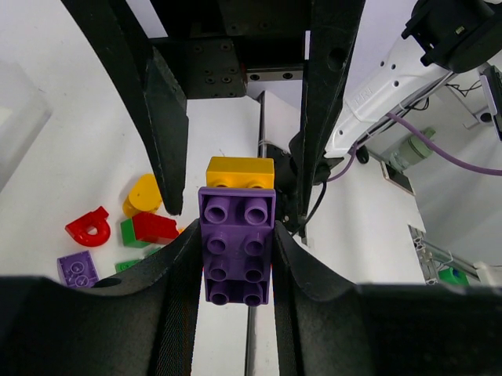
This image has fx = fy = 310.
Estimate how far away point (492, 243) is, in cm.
140.1
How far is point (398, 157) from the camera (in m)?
1.025
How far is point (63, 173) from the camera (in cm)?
39.1
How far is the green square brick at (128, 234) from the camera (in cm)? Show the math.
Real size ≈ 3.9 cm
Edges: (120, 223), (139, 248)
Apparent size = sqrt((139 - 120)^2 + (248 - 223)^2) = 31 px
Depth = focal length * real size / apparent size = 310 * 3.9 / 31 = 39.0 cm
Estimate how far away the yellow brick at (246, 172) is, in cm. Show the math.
Real size ≈ 3.0 cm
Edges: (206, 171), (273, 173)
Apparent size = sqrt((273 - 206)^2 + (173 - 171)^2) = 67 px
Depth = focal length * real size / apparent size = 310 * 3.0 / 67 = 13.9 cm
